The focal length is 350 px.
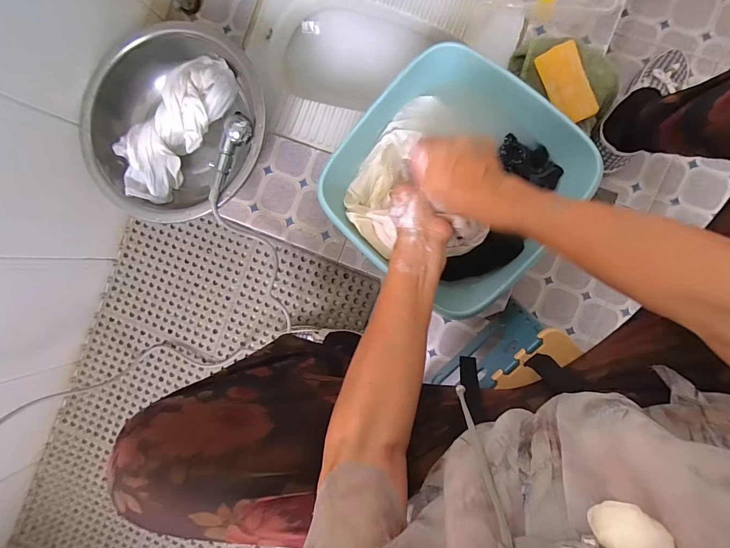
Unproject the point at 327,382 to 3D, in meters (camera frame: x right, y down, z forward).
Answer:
(-0.043, 0.128, 0.419)

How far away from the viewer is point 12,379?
0.94m

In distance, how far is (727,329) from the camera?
0.753 ft

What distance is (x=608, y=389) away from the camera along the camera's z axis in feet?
1.08

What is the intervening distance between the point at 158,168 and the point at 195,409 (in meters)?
0.46

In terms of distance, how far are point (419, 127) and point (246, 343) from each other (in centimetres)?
57.4

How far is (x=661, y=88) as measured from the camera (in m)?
0.58

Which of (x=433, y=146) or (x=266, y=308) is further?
(x=266, y=308)

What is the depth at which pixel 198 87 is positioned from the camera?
572mm

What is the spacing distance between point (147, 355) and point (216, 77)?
0.62 m

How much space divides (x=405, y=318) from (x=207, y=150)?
20.56 inches

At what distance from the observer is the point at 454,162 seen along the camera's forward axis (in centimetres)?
36.3

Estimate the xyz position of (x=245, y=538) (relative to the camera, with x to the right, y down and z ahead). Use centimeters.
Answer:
(-10.4, 23.0, 31.6)

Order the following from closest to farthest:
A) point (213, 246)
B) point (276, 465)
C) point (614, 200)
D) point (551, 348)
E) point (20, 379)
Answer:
1. point (276, 465)
2. point (551, 348)
3. point (614, 200)
4. point (213, 246)
5. point (20, 379)

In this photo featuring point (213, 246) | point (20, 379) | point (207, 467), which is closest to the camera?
point (207, 467)

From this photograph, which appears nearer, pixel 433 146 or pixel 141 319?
pixel 433 146

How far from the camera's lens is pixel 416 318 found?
1.215 feet

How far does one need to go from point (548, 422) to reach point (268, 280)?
0.64 metres

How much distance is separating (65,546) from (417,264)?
45.90 inches

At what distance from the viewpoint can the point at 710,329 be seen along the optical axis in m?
0.24

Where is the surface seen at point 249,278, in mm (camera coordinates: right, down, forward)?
(-252, 8, 784)

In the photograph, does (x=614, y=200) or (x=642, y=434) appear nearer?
(x=642, y=434)

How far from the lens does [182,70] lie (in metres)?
0.58
